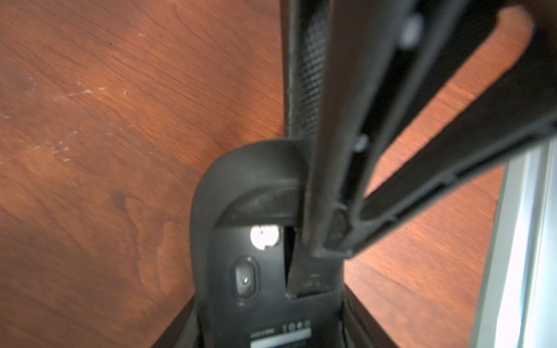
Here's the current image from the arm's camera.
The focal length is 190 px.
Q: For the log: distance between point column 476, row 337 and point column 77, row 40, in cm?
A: That's roughly 28.2 cm.
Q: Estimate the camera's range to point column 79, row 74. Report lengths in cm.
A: Roughly 10.9 cm.
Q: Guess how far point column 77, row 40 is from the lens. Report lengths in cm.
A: That's 11.3 cm.
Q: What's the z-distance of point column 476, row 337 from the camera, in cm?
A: Around 11.2 cm.
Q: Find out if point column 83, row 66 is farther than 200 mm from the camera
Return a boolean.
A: false
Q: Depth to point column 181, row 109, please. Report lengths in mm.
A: Somewhere near 113 mm.
